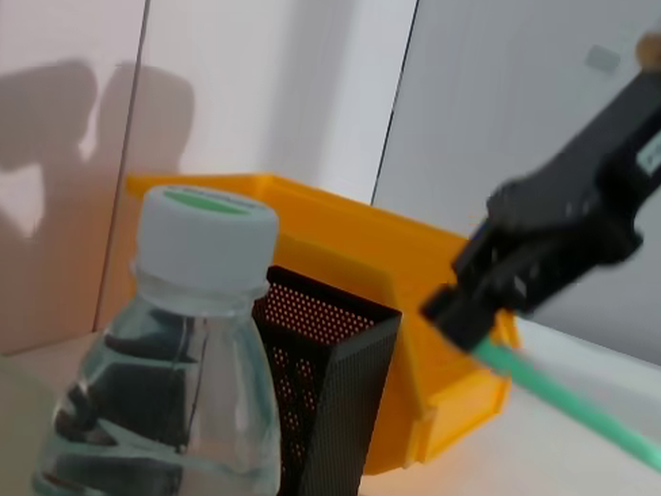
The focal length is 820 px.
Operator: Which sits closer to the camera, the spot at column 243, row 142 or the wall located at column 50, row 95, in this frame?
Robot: The wall located at column 50, row 95
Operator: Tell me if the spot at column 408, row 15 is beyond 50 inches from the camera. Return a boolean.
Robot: False
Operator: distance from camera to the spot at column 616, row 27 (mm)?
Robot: 772 millimetres
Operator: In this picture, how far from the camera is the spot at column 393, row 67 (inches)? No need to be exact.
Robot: 33 inches
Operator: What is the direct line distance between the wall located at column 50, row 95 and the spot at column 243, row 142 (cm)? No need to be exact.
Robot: 20 centimetres
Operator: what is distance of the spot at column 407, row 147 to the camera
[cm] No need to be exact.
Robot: 87 centimetres
